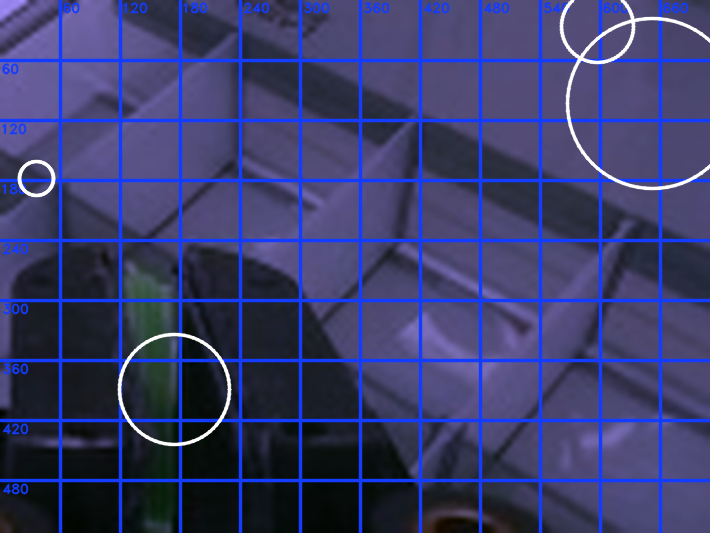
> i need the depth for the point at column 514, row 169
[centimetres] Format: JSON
{"estimate_cm": 25.8}
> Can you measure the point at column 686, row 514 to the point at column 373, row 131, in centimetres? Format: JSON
{"estimate_cm": 10.2}
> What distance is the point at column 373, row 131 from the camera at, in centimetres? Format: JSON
{"estimate_cm": 27.7}
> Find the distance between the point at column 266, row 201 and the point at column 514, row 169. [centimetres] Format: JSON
{"estimate_cm": 6.8}
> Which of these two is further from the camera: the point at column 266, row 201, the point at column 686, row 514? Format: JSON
{"estimate": "point at column 266, row 201"}
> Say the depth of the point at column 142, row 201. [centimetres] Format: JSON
{"estimate_cm": 27.8}
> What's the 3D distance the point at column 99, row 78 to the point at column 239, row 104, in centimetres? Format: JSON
{"estimate_cm": 4.8}
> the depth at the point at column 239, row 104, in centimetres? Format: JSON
{"estimate_cm": 29.3}
